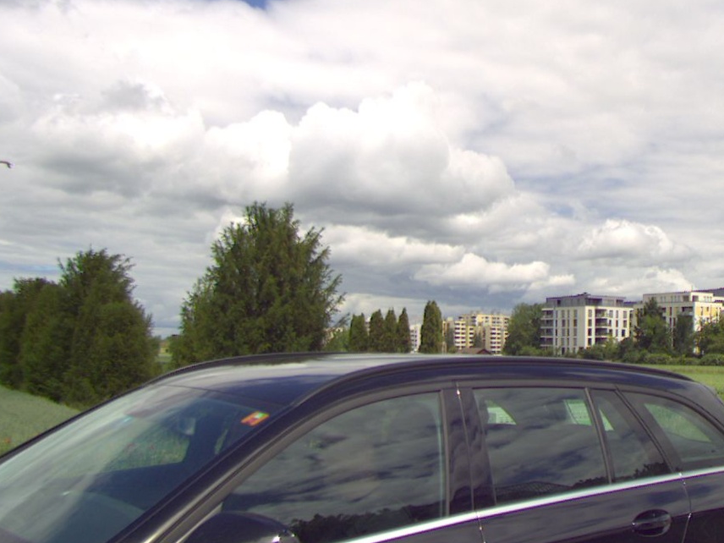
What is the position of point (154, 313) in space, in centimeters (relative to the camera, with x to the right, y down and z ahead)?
(-746, 152, 3144)

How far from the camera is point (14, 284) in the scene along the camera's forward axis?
43517 mm

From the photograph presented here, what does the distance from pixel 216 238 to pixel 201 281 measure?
4305mm

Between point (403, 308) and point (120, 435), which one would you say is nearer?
point (120, 435)

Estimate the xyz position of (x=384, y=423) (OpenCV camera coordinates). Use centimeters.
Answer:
(7, 49, 281)

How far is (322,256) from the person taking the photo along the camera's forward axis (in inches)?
719

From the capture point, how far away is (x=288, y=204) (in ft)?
58.4

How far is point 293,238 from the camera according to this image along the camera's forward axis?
17922 millimetres

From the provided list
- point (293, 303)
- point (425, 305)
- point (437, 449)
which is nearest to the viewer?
point (437, 449)

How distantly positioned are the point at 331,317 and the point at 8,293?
29.0 m

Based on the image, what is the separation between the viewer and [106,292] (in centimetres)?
3092

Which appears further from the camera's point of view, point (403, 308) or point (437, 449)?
point (403, 308)

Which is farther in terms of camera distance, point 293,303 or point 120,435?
point 293,303

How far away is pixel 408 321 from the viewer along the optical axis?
30086 mm

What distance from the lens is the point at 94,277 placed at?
31.9 meters

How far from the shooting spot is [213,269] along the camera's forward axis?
1904 centimetres

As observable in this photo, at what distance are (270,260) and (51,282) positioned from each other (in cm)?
2363

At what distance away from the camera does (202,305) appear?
2148 centimetres

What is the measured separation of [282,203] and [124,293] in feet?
51.3

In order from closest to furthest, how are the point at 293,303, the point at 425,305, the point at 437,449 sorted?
1. the point at 437,449
2. the point at 293,303
3. the point at 425,305

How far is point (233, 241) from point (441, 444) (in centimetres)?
1412

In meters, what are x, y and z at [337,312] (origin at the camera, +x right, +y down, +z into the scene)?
(-0.56, 0.89, 18.72)

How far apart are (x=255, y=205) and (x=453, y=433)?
1424 cm
